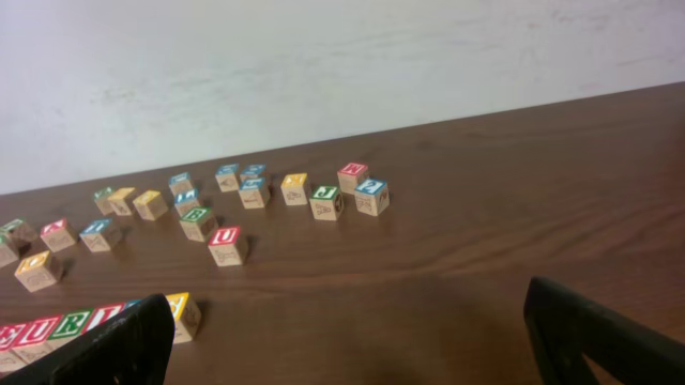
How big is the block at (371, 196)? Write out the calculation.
Physical size ~ 4.2 cm
Edges: (371, 179), (371, 214)
Size in pixels = 214 - 179 = 35 px
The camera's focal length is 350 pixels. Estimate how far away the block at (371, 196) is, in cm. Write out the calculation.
Distance from the camera = focal length * physical size / size in pixels = 350 * 4.2 / 35 = 42.0 cm
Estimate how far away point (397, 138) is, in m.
0.580
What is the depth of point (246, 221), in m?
0.446
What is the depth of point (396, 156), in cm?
52.4
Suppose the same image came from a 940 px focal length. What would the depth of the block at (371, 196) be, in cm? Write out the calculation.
Distance from the camera = focal length * physical size / size in pixels = 940 * 4.2 / 35 = 112.8 cm
